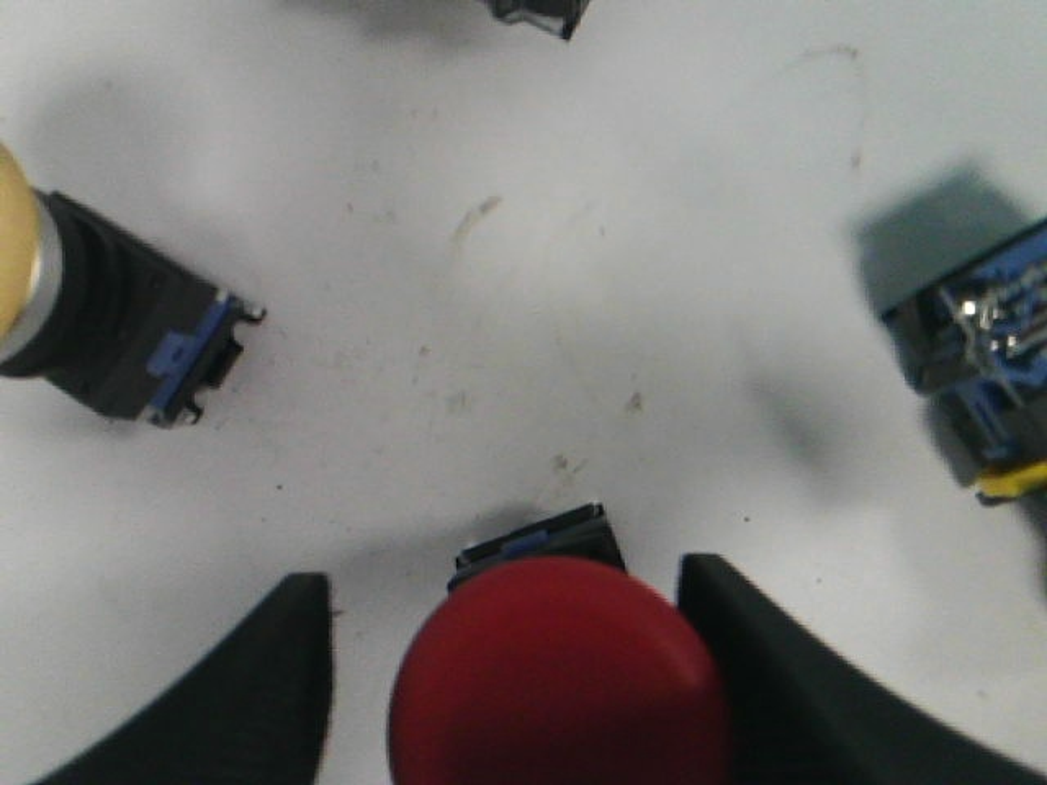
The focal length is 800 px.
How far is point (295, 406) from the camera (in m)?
0.180
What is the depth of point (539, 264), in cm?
18.1
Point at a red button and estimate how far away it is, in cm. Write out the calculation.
Position in the image: (553, 671)
Edges: (401, 671), (715, 671)
Size in pixels = 715 - 401 = 314 px
Real size ~ 3.7 cm
Depth = focal length * real size / size in pixels = 800 * 3.7 / 314 = 9.4 cm
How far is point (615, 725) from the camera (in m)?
0.091
